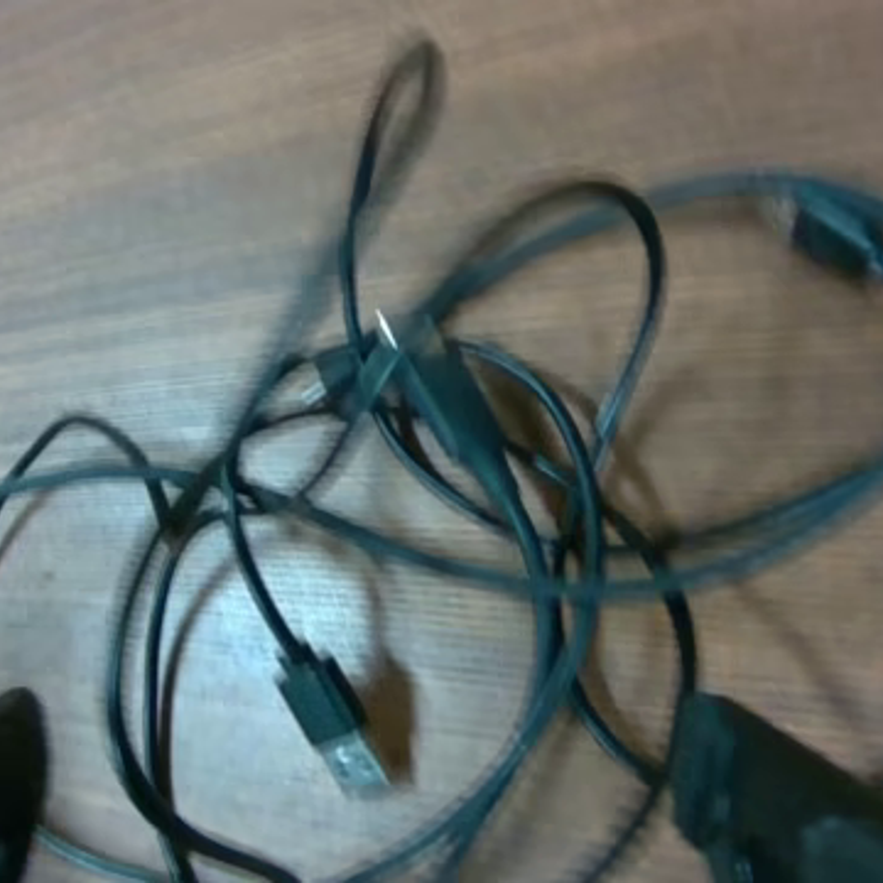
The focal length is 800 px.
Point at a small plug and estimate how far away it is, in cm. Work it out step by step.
Pixel: (317, 690)
Endpoints: (299, 659), (374, 791)
Size in the image = √((374 − 299)² + (791 − 659)²) = 152 px
Actual size ≈ 3.2 cm
Depth = focal length × actual size ÷ size in the image = 800 × 3.2 ÷ 152 = 16.8 cm
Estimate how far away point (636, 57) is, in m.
0.20
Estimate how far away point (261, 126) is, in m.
0.25
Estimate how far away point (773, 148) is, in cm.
17.4
